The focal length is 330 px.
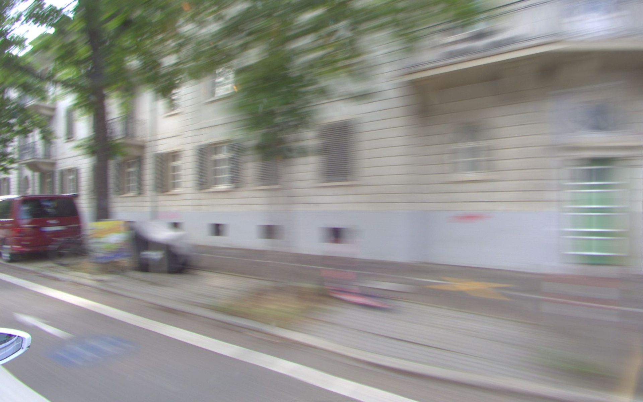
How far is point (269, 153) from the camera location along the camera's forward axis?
5.38 m

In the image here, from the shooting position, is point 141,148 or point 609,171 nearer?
point 609,171

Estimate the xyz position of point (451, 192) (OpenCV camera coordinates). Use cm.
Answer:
(323, -35, 818)

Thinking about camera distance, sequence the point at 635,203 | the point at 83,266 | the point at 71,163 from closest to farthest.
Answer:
the point at 635,203, the point at 83,266, the point at 71,163

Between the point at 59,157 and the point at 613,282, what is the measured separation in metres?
26.6

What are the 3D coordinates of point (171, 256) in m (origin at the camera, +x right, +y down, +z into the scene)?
(-3.42, 1.08, 7.50)

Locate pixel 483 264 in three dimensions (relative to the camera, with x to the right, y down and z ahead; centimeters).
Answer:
(380, 129, 775)

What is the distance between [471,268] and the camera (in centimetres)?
768

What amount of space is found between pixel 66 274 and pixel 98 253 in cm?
126

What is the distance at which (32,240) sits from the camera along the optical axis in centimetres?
975

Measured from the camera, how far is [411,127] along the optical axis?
8.46m

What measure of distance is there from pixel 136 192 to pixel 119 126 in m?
3.49

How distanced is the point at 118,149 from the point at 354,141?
21.4 ft

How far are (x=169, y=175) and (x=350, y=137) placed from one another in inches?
356

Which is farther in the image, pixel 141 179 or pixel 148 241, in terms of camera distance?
pixel 141 179

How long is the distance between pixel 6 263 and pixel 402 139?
472 inches

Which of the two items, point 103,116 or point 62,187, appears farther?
point 62,187

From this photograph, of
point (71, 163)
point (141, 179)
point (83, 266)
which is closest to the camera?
point (83, 266)

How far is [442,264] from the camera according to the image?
324 inches

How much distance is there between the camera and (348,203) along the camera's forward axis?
9.44 metres

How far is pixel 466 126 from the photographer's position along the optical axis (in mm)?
8215

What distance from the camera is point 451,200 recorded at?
8175 millimetres

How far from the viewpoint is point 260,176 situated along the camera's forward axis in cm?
1137
